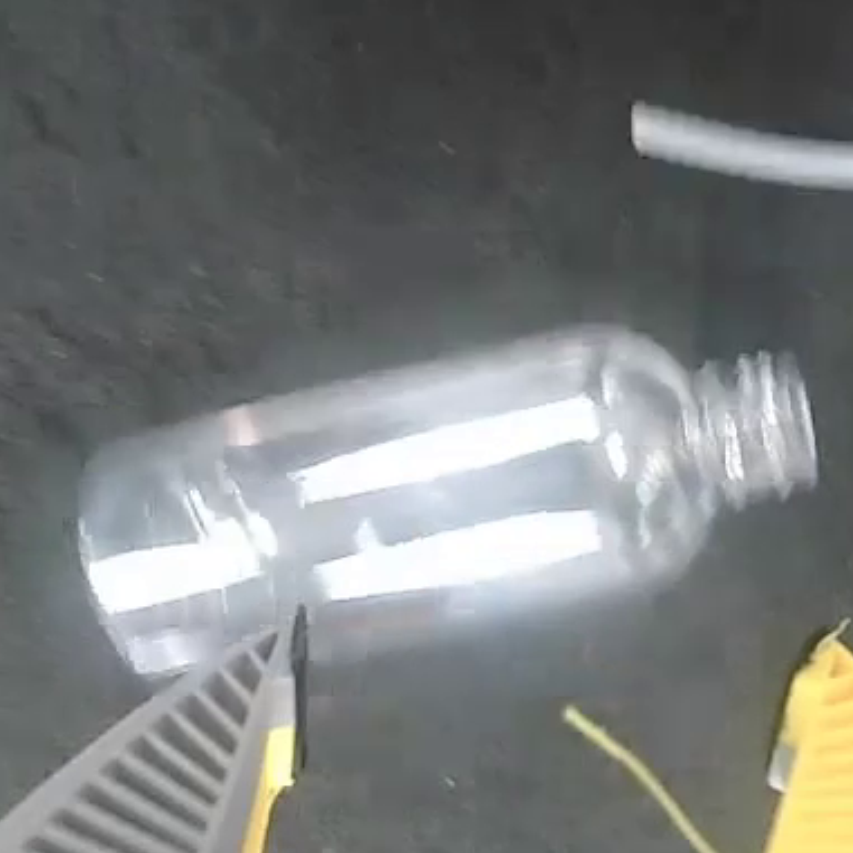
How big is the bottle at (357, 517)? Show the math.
Real span ≈ 14.6 cm
Opposite edges: (91, 579), (809, 414)
Span in pixels = √((809 - 91)² + (579 - 414)²) = 737 px
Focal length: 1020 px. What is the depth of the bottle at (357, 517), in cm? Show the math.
Distance from the camera = focal length × real span / span in pixels = 1020 × 14.6 / 737 = 20.2 cm
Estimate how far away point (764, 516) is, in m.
0.184
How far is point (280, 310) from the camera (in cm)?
18.7
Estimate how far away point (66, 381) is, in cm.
20.0
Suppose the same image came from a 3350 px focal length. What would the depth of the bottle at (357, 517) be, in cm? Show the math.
Distance from the camera = focal length × real span / span in pixels = 3350 × 14.6 / 737 = 66.4 cm
